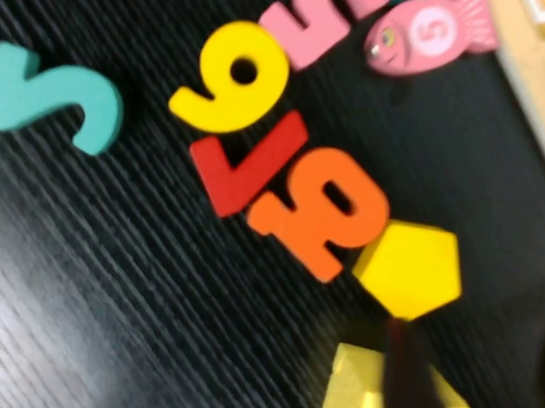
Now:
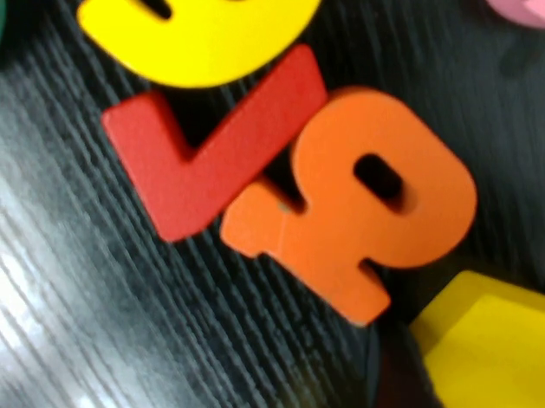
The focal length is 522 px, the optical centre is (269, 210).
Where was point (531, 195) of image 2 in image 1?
[433, 166]
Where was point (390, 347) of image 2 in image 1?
on the gripper
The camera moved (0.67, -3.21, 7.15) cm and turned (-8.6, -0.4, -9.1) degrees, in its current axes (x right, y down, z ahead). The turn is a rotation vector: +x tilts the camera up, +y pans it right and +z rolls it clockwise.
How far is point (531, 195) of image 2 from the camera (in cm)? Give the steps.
Same point in image 1: (433, 166)
Lens distortion: small
Without the rotation = (433, 166) rotated by (8.6, 0.4, 9.1) degrees = (452, 113)
Shift in y = 113 - 195 = -82 px
Pixels from centre = 113 - 210 = -97 px
Depth = (focal length * move down - pixels from centre * move ahead) / shift = (522 * (-3.21) - (-97) * 7.15) / (-82) = (-1675.62 - (-693.55)) / (-82) = -982.07 / (-82) = 12.0 cm
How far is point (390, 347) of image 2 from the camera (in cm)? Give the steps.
Same point in image 1: it moves with the camera, so can't triangulate
Depth: about 9.6 cm
